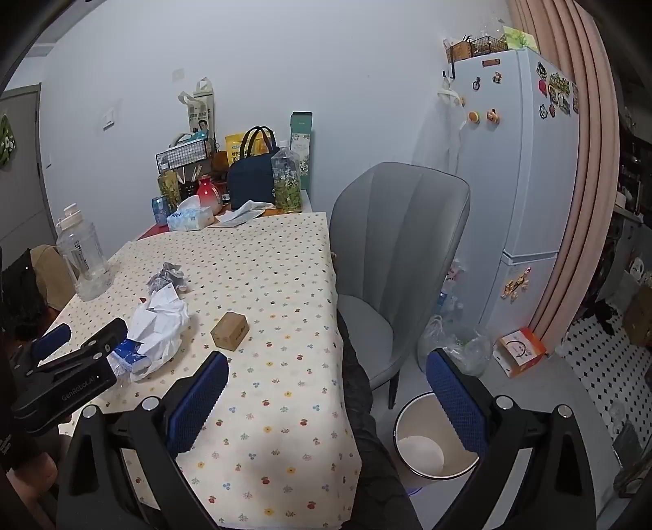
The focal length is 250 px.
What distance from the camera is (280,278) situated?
1.460 ft

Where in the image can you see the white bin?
[401,424]

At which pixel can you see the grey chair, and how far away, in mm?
[399, 228], 696 mm

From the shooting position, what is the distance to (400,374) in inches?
42.06

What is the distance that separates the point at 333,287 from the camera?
44.6 cm

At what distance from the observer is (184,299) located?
1.305 ft

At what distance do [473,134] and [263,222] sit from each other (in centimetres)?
96.5

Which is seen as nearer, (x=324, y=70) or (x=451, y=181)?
(x=451, y=181)

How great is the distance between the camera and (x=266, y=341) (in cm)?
31.8

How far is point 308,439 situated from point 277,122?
1.151 meters

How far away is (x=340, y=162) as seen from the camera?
1.080m

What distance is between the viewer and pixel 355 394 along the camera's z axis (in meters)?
0.413

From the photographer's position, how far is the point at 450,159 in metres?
1.011

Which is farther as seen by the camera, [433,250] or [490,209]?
[490,209]

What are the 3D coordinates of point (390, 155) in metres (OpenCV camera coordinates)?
(0.316, -0.602, 1.075)

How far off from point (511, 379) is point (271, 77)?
6.002ft

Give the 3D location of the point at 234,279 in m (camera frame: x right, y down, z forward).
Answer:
(-0.169, 0.000, 0.446)

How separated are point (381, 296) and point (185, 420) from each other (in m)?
0.762

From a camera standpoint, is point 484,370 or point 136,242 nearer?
point 136,242
